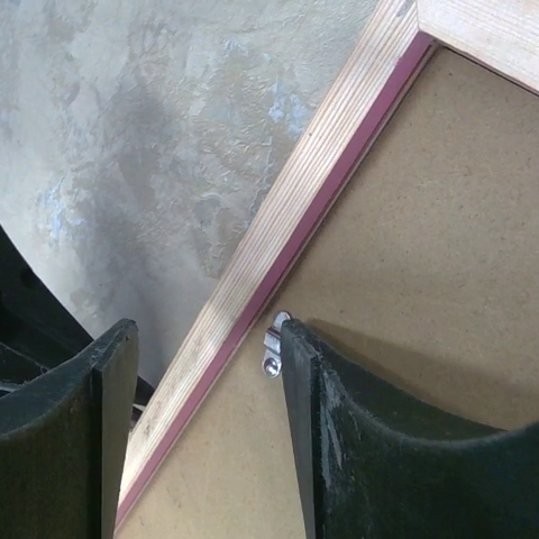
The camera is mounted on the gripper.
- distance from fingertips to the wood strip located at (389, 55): 9 centimetres.
